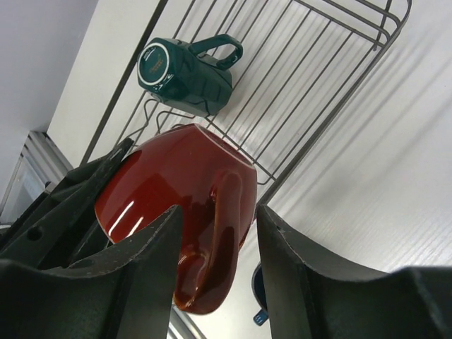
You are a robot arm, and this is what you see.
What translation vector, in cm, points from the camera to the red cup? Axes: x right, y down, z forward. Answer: (-2.4, -0.2, 16.5)
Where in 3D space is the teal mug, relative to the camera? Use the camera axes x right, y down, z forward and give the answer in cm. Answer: (-4.6, -10.5, 30.9)
